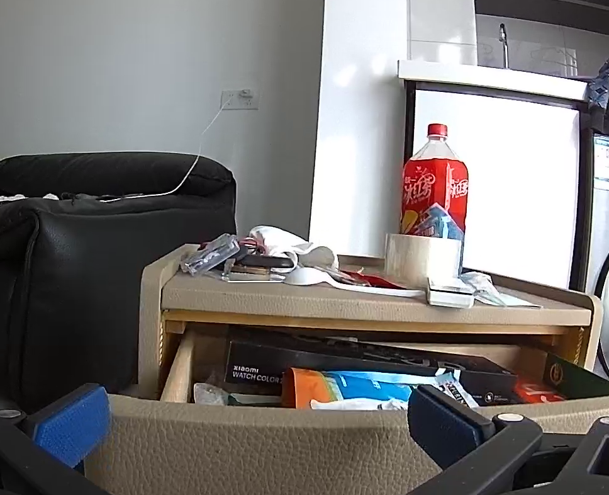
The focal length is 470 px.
- How far is the point at column 116, row 124 away from the point at column 275, row 169? (Unit: feet) Leave out the unit.
= 2.7
- How far is the point at column 44, row 116 away from the point at column 319, row 233? (Unit: feet) Leave out the unit.
= 5.6
- How far is the point at column 562, row 349 away from the point at column 35, row 70? (Unit: feet) Leave out the unit.
= 8.6
- What's the depth of the point at column 116, row 124 in this frame? (Unit: feet) Leave out the unit.
= 6.6
